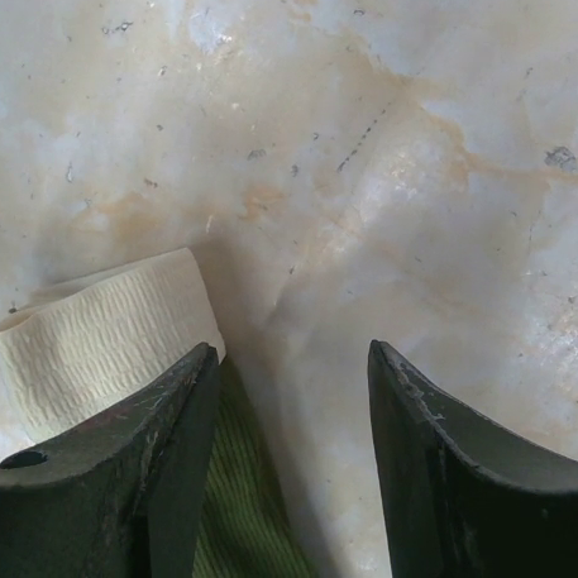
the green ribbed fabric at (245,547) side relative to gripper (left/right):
left
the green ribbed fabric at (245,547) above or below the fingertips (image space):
below
